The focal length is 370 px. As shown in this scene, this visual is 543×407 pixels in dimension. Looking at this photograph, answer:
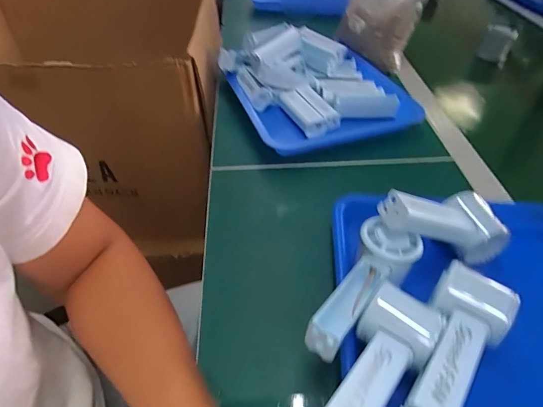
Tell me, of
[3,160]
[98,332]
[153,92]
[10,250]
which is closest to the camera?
[3,160]

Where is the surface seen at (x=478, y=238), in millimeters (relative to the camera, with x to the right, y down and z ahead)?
(205, 34, 368)

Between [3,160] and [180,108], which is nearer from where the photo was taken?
[3,160]

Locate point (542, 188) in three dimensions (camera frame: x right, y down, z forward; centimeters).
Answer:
(48.8, -2.7, 66.7)

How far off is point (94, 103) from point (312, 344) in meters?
0.53

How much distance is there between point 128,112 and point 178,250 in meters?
0.29

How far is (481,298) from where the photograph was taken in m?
0.32

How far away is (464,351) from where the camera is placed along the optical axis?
28.9 cm

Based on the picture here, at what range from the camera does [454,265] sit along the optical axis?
1.125 ft

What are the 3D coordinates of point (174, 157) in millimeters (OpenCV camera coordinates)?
(-165, -78, 624)

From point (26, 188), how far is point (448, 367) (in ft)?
1.12

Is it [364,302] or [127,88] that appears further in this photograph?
[127,88]

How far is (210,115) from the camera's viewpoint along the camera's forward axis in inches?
22.79

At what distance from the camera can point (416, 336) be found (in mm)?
295

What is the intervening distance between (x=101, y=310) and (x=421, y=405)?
9.94 inches

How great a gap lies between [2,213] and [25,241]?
0.091 ft

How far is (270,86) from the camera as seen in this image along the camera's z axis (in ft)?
1.99

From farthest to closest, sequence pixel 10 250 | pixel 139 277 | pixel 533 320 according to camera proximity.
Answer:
pixel 533 320, pixel 139 277, pixel 10 250

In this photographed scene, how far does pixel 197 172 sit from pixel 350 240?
1.015 feet

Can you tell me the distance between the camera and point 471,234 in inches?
14.33

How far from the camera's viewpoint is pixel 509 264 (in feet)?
1.58

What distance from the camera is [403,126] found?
578mm

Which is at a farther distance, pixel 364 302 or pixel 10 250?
pixel 364 302
